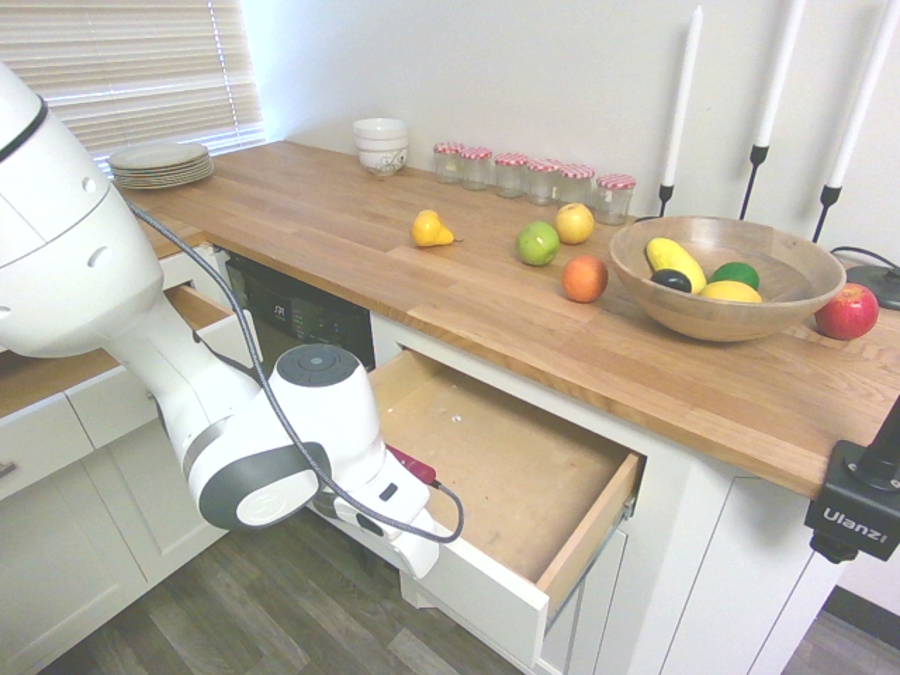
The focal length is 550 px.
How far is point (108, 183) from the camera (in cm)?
30.6
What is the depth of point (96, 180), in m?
0.294
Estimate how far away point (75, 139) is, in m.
0.290
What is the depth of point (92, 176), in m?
0.291
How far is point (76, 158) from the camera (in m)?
0.284
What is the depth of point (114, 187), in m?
0.311
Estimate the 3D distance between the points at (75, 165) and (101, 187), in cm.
1.7
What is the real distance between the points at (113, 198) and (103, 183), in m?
0.009
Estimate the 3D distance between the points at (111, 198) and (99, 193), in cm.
0.9
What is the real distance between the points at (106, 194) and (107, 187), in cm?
0.6
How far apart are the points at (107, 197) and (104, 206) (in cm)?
0.7
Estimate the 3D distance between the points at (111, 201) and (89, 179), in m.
0.016
